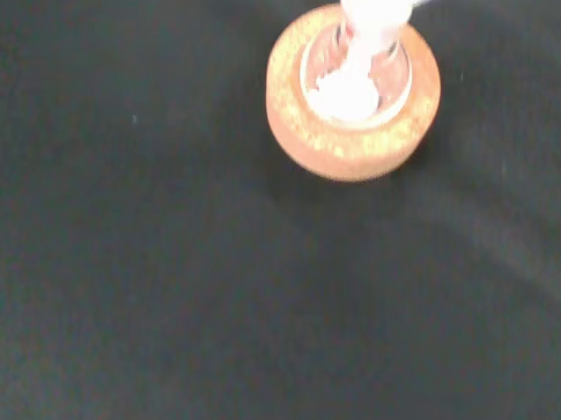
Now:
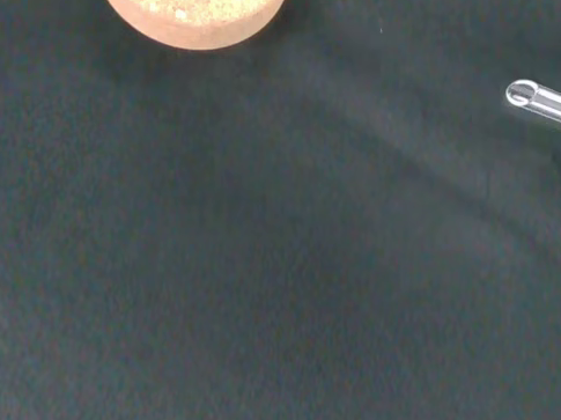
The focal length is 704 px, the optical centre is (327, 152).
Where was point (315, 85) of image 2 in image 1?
[445, 213]
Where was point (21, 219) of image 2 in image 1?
[198, 315]
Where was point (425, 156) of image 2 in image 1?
[545, 283]
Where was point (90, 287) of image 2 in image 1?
[249, 379]
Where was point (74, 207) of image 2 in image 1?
[240, 308]
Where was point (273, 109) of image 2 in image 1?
[408, 233]
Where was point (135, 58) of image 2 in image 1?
[296, 185]
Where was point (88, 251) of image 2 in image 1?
[249, 347]
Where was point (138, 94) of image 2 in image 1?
[296, 215]
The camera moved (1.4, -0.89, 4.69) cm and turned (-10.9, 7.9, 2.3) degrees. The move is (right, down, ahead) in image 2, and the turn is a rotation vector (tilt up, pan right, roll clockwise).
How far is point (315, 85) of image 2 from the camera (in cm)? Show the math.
Match in image 1: (445, 213)
Lens distortion: small
Without the rotation = (445, 213) rotated by (10.9, -7.9, -2.3) degrees = (346, 76)
Parallax in x = 346 - 315 = 31 px
Pixels from centre = 346 - 327 = 19 px
Depth = (focal length * move right - pixels from centre * move ahead) / parallax = (704 * 1.4 - 19 * 4.69) / 31 = (985.6 - 89.11) / 31 = 896.49 / 31 = 28.9 cm
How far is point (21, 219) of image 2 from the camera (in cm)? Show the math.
Match in image 1: (198, 315)
Lens distortion: small
Without the rotation = (198, 315) rotated by (10.9, -7.9, -2.3) degrees = (103, 188)
Parallax in x = 103 - 21 = 82 px
Pixels from centre = 103 - 327 = -224 px
Depth = (focal length * move right - pixels from centre * move ahead) / parallax = (704 * 1.4 - (-224) * 4.69) / 82 = (985.6 - (-1050.56)) / 82 = 2036.16 / 82 = 24.8 cm
